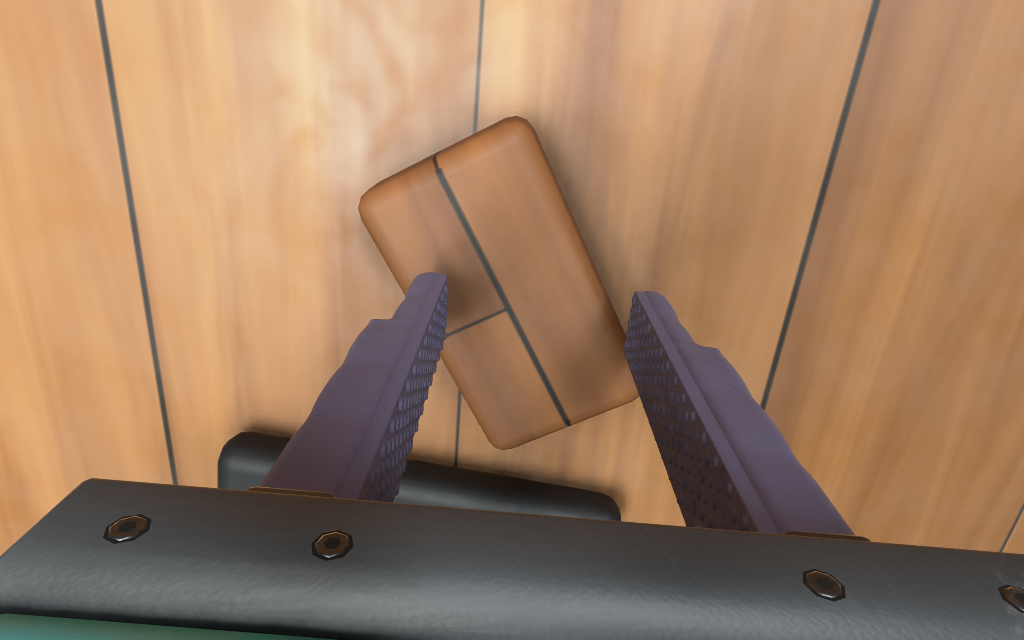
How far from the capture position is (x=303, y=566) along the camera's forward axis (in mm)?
67

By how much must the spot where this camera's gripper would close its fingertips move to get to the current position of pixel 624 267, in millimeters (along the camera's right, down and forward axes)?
(38, -20, 42)

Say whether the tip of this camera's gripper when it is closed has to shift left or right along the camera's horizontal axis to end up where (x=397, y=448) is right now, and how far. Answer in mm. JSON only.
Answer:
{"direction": "left", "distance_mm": 34}

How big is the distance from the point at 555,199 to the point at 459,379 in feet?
0.260

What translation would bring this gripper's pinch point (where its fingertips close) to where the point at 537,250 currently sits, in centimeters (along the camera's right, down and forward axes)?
(0.0, -2.3, 0.4)

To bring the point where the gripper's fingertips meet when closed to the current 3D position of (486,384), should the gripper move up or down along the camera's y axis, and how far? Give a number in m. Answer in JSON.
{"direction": "down", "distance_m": 0.027}

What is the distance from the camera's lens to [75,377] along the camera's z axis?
276 millimetres

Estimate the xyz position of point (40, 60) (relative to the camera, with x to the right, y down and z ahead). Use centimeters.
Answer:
(-17.9, -9.8, 22.4)

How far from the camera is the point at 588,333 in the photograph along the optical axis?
224 mm

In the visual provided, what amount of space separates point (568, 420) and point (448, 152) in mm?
113

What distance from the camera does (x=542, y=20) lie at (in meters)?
0.215

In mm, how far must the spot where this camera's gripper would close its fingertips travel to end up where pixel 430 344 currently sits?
53

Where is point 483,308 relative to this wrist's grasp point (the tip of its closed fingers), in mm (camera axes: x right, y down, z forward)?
(-20, -2, 13)

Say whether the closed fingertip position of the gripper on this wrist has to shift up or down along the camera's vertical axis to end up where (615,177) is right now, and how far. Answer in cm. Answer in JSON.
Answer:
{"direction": "up", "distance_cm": 5.5}

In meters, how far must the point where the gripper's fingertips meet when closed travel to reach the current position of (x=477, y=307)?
0.025

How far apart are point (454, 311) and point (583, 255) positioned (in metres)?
0.052

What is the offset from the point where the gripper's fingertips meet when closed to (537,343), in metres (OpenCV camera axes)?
(0.001, 0.011, 0.018)

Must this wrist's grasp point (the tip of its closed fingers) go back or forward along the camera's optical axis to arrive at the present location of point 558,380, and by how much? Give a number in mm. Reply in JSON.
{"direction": "forward", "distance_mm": 23}

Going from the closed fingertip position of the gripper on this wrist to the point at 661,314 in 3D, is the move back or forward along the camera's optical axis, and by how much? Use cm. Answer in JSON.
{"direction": "back", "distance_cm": 2.5}

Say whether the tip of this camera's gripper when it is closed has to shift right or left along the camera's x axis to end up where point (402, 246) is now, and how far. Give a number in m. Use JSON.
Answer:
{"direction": "left", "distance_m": 0.048}
